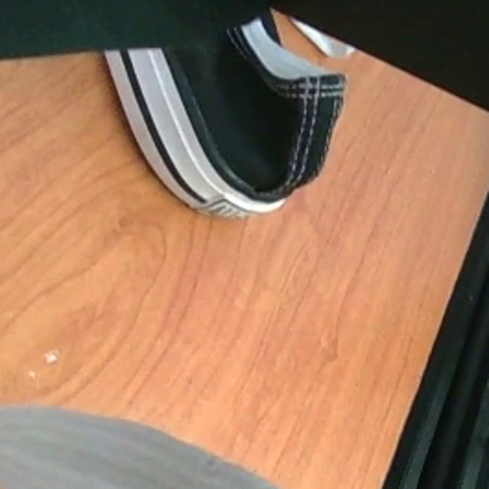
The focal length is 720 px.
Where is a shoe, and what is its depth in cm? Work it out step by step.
Position in the image: (231, 117)
Edge pixels: (138, 143), (342, 98)
Span in the image = √((342 - 138)² + (143 - 98)²) = 209 px
Real span ≈ 6.9 cm
Distance from the camera = focal length · real span / span in the image = 720 · 6.9 / 209 = 23.8 cm
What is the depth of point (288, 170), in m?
0.232
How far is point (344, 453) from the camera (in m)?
0.274
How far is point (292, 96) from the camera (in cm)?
22.1
